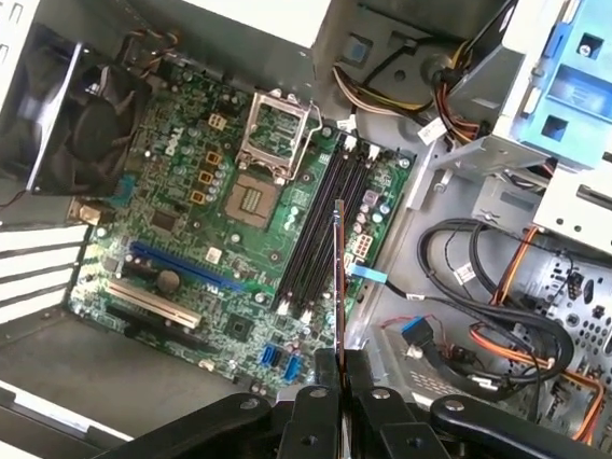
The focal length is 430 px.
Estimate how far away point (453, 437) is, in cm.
10.2
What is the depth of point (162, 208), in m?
0.381
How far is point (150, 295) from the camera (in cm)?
38.0
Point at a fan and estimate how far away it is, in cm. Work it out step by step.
Position in the image: (73, 112)
Endpoints: (44, 193), (93, 52)
Apparent span = √((93 − 44)² + (193 − 52)²) = 149 px
Real span ≈ 8.8 cm
Distance = focal length × real span ÷ apparent span = 430 × 8.8 ÷ 149 = 25.4 cm
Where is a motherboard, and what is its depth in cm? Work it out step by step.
Position in the image: (207, 266)
Endpoints: (175, 354), (289, 98)
Apparent span = √((289 − 175)² + (354 − 98)²) = 280 px
Real span ≈ 24.8 cm
Distance = focal length × real span ÷ apparent span = 430 × 24.8 ÷ 280 = 38.1 cm
